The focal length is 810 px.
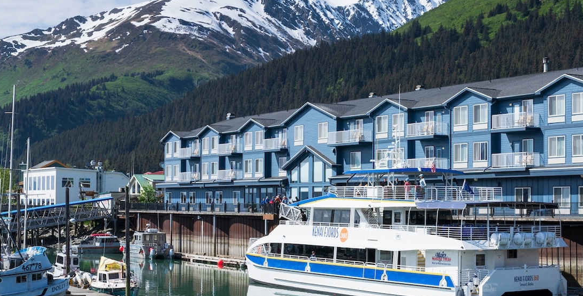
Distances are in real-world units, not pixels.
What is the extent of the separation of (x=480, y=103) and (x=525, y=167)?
710 cm

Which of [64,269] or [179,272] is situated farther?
[179,272]

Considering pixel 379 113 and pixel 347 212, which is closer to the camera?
pixel 347 212

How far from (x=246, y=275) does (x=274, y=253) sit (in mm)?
10518

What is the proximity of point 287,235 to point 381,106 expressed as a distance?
21016 millimetres

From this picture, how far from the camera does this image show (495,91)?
64423 mm

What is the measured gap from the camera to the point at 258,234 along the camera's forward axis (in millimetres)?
74544

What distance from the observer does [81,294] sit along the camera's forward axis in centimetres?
4952

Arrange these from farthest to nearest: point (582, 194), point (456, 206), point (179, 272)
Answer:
point (179, 272) → point (582, 194) → point (456, 206)

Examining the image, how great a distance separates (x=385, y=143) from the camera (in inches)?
2900

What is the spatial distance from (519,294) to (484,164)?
18.1 metres

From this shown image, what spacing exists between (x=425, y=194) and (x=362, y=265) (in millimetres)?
5981

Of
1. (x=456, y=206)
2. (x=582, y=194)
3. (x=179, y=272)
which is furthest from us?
(x=179, y=272)

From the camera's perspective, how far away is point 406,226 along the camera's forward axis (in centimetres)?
4908

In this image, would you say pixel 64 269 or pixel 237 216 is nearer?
pixel 64 269

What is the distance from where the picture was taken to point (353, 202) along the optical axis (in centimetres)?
5237

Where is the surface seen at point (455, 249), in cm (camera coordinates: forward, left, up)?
(4555, -929, -574)

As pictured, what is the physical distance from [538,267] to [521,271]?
4.81 ft

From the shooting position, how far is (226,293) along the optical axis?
57152 mm

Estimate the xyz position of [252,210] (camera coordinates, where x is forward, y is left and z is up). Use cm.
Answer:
(7794, 372, -601)

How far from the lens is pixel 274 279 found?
57.6 meters

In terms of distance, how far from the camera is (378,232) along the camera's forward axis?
164 ft

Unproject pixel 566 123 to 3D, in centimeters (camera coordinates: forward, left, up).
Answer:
(5807, -1974, 176)
